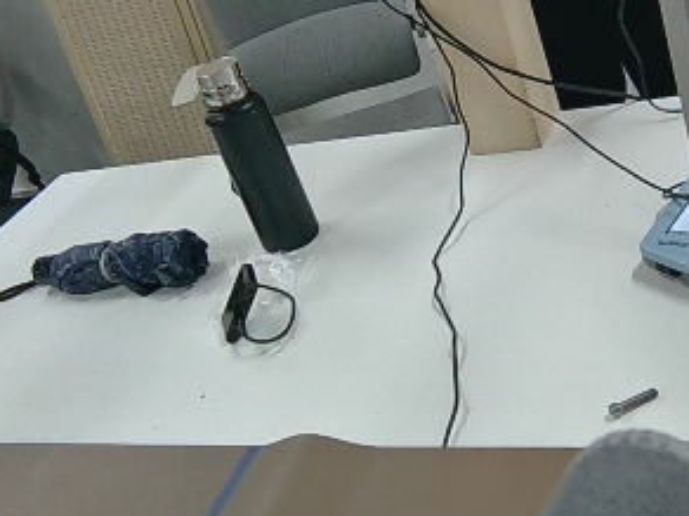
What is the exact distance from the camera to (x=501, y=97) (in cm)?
126.3

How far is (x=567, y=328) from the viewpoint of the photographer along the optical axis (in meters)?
0.97

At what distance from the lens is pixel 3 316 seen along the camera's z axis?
4.590 feet

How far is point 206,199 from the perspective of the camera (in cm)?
148.7

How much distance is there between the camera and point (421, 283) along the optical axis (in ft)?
3.69

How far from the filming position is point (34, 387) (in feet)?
4.03

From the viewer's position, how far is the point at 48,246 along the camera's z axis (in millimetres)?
1537

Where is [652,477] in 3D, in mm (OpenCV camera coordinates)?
(41, 29, 143)

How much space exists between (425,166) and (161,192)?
1.358ft

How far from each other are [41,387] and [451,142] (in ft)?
1.84

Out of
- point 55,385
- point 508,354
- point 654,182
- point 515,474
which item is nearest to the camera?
point 515,474

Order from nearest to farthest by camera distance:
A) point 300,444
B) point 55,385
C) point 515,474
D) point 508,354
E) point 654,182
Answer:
point 515,474
point 300,444
point 508,354
point 654,182
point 55,385

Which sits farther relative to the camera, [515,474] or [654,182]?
[654,182]

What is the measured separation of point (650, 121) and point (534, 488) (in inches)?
26.82

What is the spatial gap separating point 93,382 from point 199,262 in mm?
194

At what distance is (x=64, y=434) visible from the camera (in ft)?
3.69

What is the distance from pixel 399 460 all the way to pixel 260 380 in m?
0.36

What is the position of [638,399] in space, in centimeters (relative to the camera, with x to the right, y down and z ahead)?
(23.6, 11.5, 86.1)

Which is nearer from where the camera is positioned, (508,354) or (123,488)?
(123,488)

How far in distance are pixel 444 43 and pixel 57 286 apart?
0.56 metres

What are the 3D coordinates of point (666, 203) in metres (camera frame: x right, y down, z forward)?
(0.328, -0.055, 1.086)

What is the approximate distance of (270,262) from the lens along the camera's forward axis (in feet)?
4.19

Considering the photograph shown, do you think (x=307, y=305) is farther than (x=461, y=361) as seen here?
Yes
